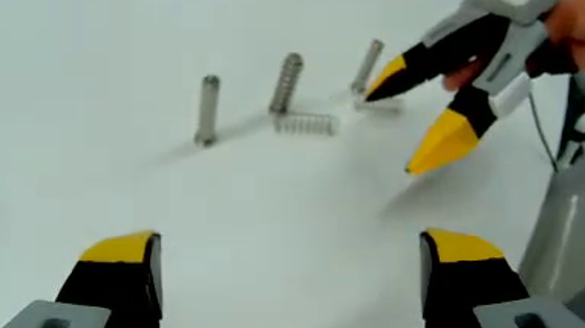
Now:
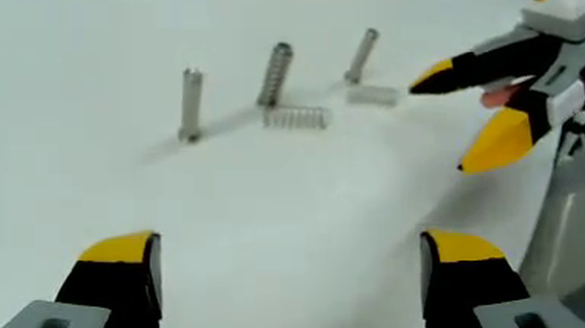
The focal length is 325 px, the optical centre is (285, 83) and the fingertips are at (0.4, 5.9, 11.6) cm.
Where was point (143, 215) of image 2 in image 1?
[151, 216]
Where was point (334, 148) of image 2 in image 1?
[342, 154]
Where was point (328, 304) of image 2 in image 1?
[336, 305]
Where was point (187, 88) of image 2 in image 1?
[205, 93]
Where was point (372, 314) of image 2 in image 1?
[375, 318]
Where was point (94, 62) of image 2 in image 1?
[108, 68]
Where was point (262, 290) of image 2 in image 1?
[271, 290]
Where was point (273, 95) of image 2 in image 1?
[284, 103]
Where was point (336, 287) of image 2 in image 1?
[344, 288]
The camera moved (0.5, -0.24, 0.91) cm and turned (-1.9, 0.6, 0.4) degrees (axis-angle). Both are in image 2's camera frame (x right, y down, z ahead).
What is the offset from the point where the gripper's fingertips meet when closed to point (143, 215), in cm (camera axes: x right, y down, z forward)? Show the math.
Match in image 1: (151, 216)
Lens distortion: too large to triangulate
Depth by eye ≈ 16.7 cm
Right of the camera ≈ -8.4 cm
Down from the camera ≈ 7.7 cm
Offset = (right, down, depth) - fingertips = (-8.4, 7.7, 16.7) - (0.4, 5.9, 11.6) = (-8.8, 1.8, 5.1) cm
If I closed now, would that point be between the fingertips? no
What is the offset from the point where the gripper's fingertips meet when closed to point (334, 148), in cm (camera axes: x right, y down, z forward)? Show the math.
Match in image 1: (342, 154)
Lens distortion: small
Corrected for the turn = (342, 154) rotated by (1.9, -0.6, -0.4) degrees = (339, 142)
Disparity in y = 142 - 148 = -6 px, too small to triangulate
Depth by eye ≈ 24.6 cm
Right of the camera = (x - centre x) · depth / focal length = (334 - 285) · 24.6 / 325 = 3.7 cm
Down from the camera = (y - centre y) · depth / focal length = (148 - 83) · 24.6 / 325 = 4.9 cm
Offset = (right, down, depth) - fingertips = (3.7, 4.9, 24.6) - (0.4, 5.9, 11.6) = (3.3, -1.0, 13.0) cm
If I closed now, would that point be between the fingertips? no
